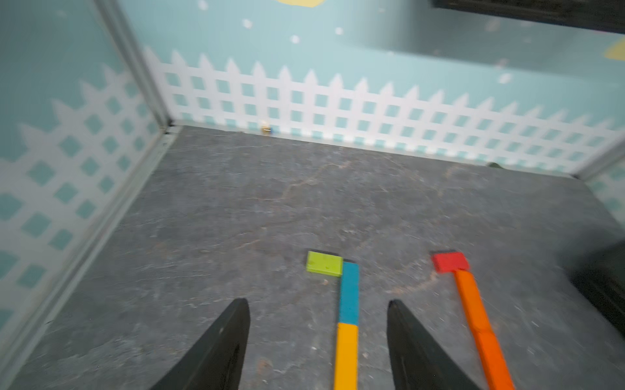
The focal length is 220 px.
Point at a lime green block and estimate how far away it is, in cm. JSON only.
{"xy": [324, 263], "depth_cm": 37.9}
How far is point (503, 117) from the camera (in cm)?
53.7
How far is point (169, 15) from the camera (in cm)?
43.1
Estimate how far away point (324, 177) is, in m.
0.514
